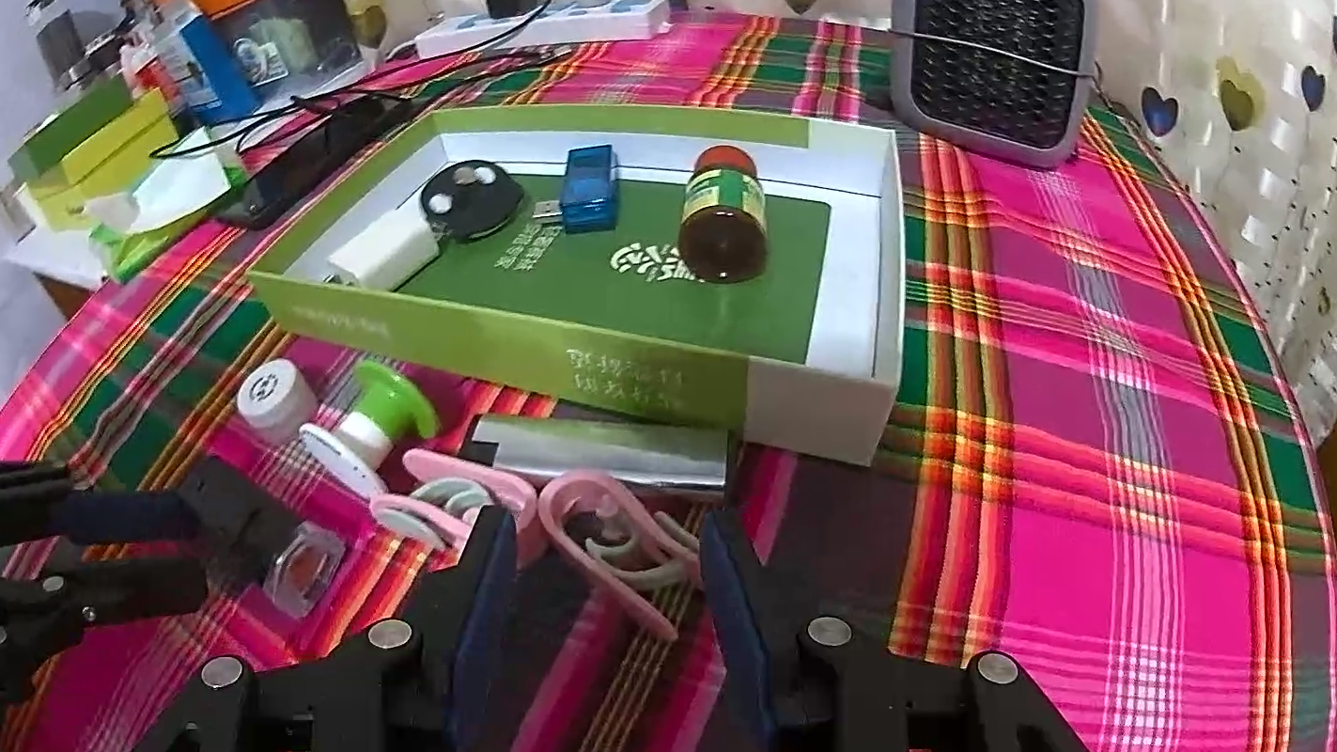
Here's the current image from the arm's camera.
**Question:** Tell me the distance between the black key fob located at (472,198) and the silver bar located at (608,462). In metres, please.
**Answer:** 0.151 m

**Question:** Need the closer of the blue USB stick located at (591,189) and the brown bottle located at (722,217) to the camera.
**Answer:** The brown bottle

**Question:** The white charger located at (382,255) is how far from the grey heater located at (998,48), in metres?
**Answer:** 0.313 m

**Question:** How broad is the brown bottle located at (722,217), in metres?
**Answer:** 0.029 m

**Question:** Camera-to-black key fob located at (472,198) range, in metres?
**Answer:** 0.247 m

